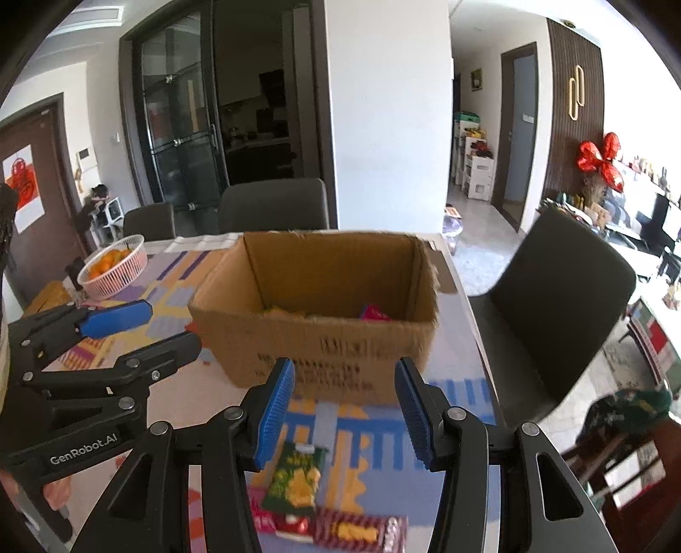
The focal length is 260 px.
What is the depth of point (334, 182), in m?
1.31
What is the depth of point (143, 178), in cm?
142.4
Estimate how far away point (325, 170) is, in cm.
127.0
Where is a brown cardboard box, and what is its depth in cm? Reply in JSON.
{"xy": [318, 281], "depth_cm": 35.9}
